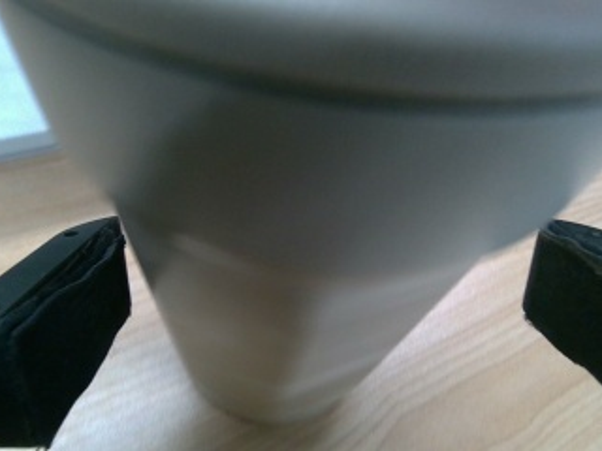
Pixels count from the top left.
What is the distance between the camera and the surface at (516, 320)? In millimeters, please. 179
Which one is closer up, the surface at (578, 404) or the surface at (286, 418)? surface at (286, 418)
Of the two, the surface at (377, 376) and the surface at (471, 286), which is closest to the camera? surface at (377, 376)
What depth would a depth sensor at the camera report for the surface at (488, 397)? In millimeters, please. 155
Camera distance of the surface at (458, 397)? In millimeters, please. 154
